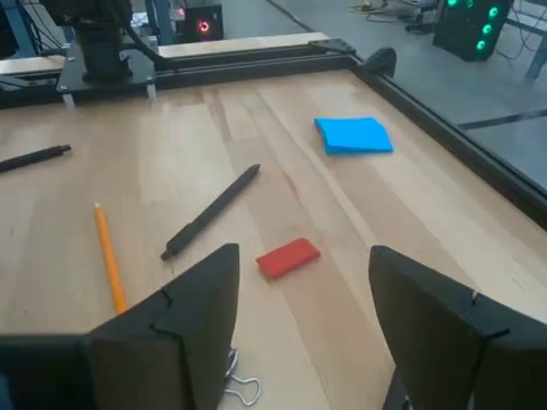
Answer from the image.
Of the surface at x=179, y=157 and the surface at x=312, y=68, the lower depth value goes to the surface at x=179, y=157.
The camera is separated from the surface at x=1, y=40 by 63.7 inches.
The surface at x=450, y=391 has a depth from the camera of 2.7 inches.
From the surface at x=450, y=391 to the surface at x=179, y=157 it is 14.5 inches.
The Euclidean distance from the surface at x=229, y=386 to the surface at x=341, y=289 measures 4.1 inches.
Relative to the surface at x=443, y=326, the surface at x=341, y=289 is further back by 8.0 inches.
